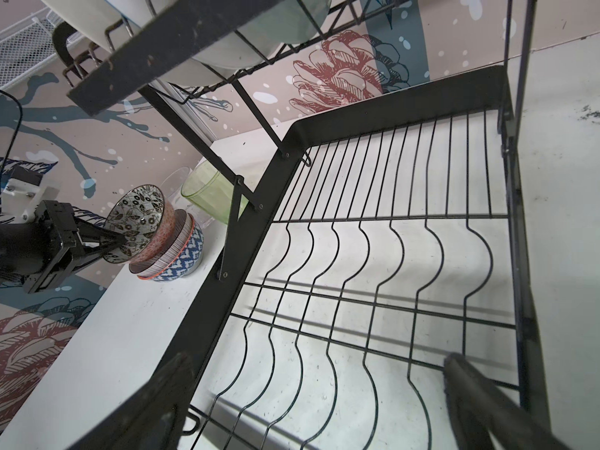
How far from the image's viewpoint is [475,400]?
2.74 inches

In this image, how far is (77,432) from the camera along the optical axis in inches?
14.56

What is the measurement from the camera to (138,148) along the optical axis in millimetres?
680

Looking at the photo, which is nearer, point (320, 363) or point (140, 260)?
point (320, 363)

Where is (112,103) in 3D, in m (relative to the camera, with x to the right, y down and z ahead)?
(-0.120, -0.073, 0.171)

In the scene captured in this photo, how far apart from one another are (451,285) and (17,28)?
82.2cm

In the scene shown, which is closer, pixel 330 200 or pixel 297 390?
pixel 297 390

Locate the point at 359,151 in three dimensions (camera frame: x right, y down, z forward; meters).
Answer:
(0.088, -0.100, 0.361)

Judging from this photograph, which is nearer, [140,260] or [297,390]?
[297,390]

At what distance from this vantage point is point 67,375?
1.514 feet

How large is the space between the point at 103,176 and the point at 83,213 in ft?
0.298

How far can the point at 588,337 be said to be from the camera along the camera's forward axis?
0.159 metres

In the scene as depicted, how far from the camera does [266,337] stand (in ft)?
0.897

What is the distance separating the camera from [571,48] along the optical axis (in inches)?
11.64

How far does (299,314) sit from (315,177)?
196 millimetres

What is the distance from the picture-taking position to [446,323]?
203 millimetres

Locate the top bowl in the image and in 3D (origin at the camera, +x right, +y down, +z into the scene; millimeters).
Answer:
[136,222], at (-251, -4, 412)

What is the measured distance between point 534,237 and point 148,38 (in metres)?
0.303
